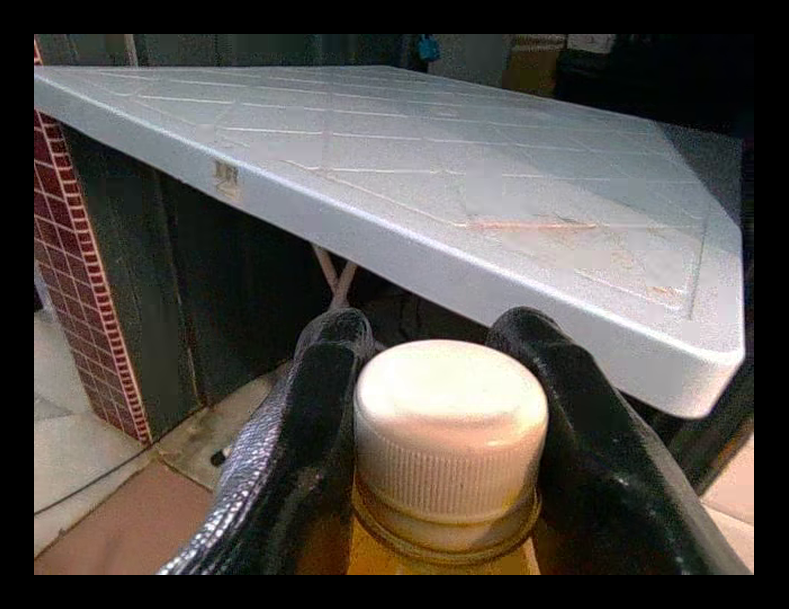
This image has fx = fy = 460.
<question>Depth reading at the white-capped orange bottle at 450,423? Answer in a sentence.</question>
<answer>The estimated depth of the white-capped orange bottle at 450,423 from the camera is 6.1cm.</answer>
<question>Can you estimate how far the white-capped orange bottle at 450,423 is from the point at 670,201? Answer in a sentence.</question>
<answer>The segment joining the point at 670,201 and the white-capped orange bottle at 450,423 has a length of 46.3cm.</answer>
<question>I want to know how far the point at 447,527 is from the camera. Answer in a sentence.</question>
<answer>In camera coordinates, the point at 447,527 has a depth of 6.3cm.</answer>
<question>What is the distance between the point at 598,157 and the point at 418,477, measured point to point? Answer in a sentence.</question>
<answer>The straight-line distance between the point at 598,157 and the point at 418,477 is 56.9cm.</answer>
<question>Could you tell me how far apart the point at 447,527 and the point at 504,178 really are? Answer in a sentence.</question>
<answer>Between the point at 447,527 and the point at 504,178, the distance is 39.9cm.</answer>
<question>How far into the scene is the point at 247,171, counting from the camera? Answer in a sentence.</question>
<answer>In camera coordinates, the point at 247,171 has a depth of 36.5cm.</answer>
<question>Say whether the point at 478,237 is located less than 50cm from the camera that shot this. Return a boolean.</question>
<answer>true</answer>
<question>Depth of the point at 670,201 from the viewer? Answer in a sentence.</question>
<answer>The range from the camera to the point at 670,201 is 43.2cm.</answer>
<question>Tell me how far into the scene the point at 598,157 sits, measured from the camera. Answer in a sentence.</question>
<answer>The camera sees the point at 598,157 at a depth of 54.1cm.</answer>
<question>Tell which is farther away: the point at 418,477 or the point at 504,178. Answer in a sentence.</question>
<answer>Out of the point at 418,477 and the point at 504,178, the one further from the camera is the point at 504,178.</answer>
